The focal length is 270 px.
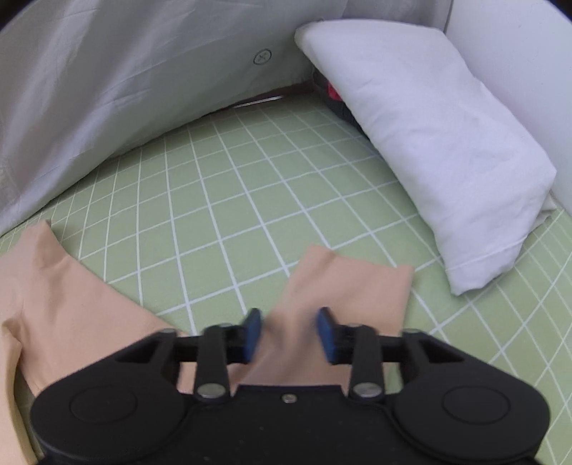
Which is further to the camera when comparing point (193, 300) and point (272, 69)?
point (272, 69)

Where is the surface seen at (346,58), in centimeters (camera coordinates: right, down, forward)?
(5.8, -19.7, 22.0)

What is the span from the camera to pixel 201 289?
18.5 cm

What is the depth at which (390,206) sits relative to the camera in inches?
8.96

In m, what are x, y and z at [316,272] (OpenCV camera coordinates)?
(0.017, 0.016, 0.174)

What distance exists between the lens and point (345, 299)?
15.8 cm

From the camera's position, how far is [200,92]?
0.282 meters

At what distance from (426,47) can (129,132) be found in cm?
39.7

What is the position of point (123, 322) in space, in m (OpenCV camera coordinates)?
(-0.128, 0.056, 0.168)

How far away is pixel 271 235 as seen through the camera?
213mm

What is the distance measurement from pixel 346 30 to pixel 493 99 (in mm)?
216

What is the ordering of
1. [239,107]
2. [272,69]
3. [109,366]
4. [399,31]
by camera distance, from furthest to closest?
[239,107], [272,69], [399,31], [109,366]

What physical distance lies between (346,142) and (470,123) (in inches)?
5.94

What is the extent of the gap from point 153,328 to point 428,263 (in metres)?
0.212

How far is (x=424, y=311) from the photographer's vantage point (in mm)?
165

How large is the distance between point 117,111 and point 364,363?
343 millimetres

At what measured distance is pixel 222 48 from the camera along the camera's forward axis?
0.242 meters

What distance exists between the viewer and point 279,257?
19.9 cm

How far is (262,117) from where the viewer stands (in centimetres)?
34.8

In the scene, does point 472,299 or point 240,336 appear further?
point 472,299

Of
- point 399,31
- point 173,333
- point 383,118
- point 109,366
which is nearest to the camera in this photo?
point 109,366

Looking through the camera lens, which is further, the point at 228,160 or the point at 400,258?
the point at 228,160

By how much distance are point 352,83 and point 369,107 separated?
0.035 meters
